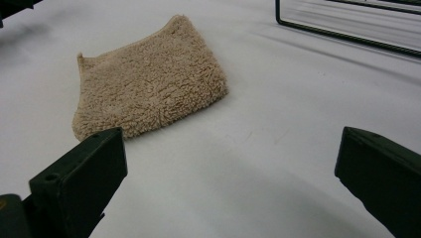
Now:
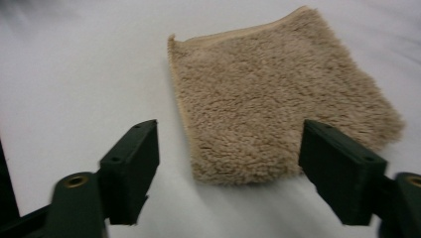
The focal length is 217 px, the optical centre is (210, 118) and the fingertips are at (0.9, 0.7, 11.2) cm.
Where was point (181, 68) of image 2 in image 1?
[86, 75]
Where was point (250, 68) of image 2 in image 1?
[133, 64]
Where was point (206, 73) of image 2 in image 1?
[101, 74]
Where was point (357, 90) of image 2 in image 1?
[198, 60]
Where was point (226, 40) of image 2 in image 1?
[123, 49]
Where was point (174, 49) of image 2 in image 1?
[83, 63]
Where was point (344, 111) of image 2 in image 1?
[187, 76]
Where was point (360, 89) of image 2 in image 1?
[200, 59]
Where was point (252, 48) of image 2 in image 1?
[139, 51]
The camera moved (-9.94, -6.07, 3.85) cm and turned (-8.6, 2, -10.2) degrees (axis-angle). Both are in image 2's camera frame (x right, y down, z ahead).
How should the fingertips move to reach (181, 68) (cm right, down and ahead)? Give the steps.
Match in image 1: (86, 75)
Lens distortion: small
With the camera's turn undone = (86, 75) rotated by (8.6, -2, 10.2) degrees = (82, 15)
Disparity in x = 82 - 181 = -99 px
Pixels from centre = 82 - 210 = -128 px
Depth = (focal length * move right - pixels from centre * move ahead) / disparity = (217 * (-9.94) - (-128) * 3.85) / (-99) = (-2156.98 - (-492.8)) / (-99) = -1664.18 / (-99) = 16.8 cm
Right of the camera = (x - centre x) * depth / focal length = (181 - 210) * 16.8 / 217 = -2.2 cm
Down from the camera = (y - centre y) * depth / focal length = (68 - 118) * 16.8 / 217 = -3.9 cm
From the fingertips = (right, down, depth) - fingertips = (-2.2, -3.9, 16.8) - (0.9, 0.7, 11.2) = (-3.1, -4.6, 5.6) cm
Between the fingers? no
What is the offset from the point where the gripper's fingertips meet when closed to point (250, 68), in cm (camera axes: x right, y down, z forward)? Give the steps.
Match in image 1: (133, 64)
Lens distortion: small
With the camera's turn undone = (133, 64) rotated by (8.6, -2, 10.2) degrees = (134, 12)
Disparity in x = 134 - 250 = -116 px
Pixels from centre = 134 - 210 = -76 px
Depth = (focal length * move right - pixels from centre * move ahead) / disparity = (217 * (-9.94) - (-76) * 3.85) / (-116) = (-2156.98 - (-292.6)) / (-116) = -1864.38 / (-116) = 16.1 cm
Right of the camera = (x - centre x) * depth / focal length = (250 - 210) * 16.1 / 217 = 3.0 cm
Down from the camera = (y - centre y) * depth / focal length = (68 - 118) * 16.1 / 217 = -3.7 cm
From the fingertips = (right, down, depth) - fingertips = (3.0, -3.7, 16.1) - (0.9, 0.7, 11.2) = (2.1, -4.4, 4.9) cm
Between the fingers? no
